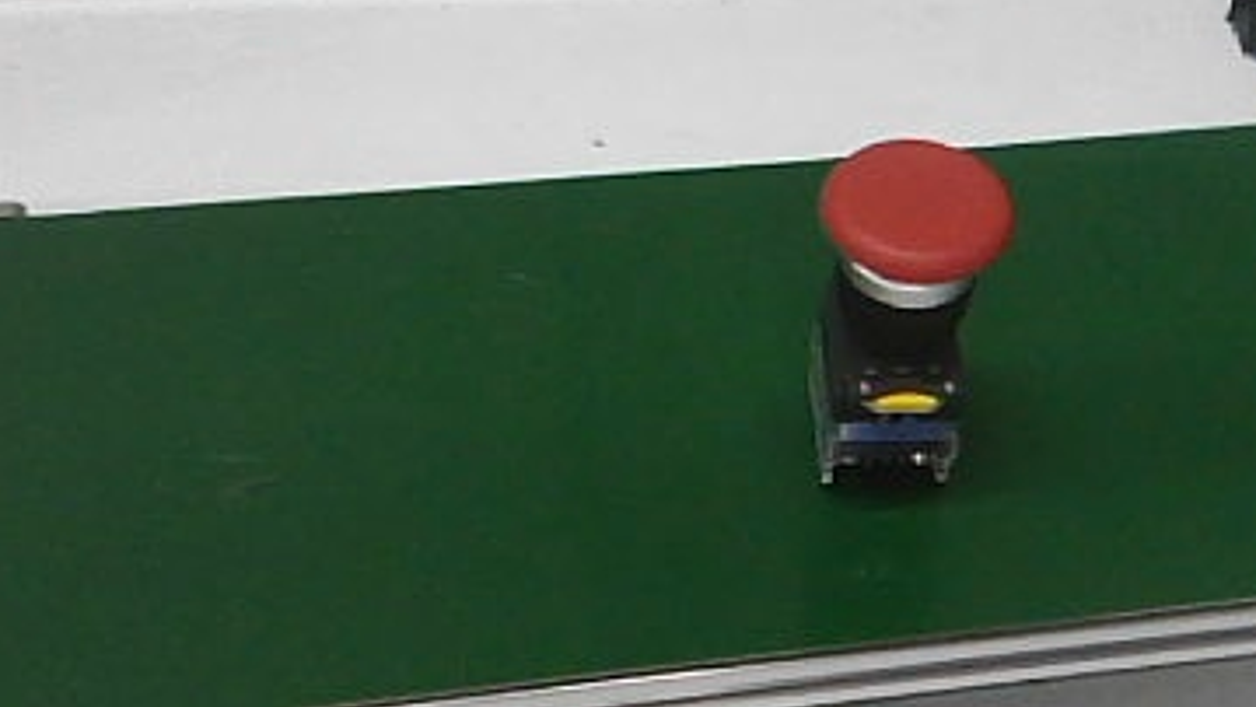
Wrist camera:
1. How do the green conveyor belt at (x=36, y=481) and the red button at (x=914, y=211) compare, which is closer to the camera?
The red button is the nearer one.
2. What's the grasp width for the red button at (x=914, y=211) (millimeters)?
The red button at (x=914, y=211): about 37 mm.
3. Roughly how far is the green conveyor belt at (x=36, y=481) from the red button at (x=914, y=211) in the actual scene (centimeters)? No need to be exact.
~20 cm
